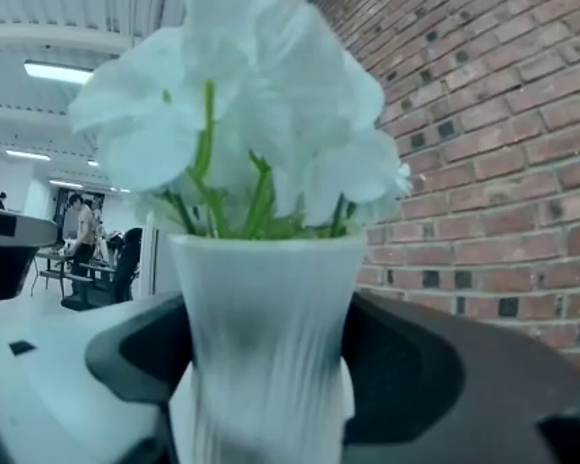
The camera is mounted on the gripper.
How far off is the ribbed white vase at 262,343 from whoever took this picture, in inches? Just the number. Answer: 2.6
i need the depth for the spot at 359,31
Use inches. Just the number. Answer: 22.0
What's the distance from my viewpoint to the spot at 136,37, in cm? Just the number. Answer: 104.6
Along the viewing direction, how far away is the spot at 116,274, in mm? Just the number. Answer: 1368
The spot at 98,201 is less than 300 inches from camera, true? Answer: yes
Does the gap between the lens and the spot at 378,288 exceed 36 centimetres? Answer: yes
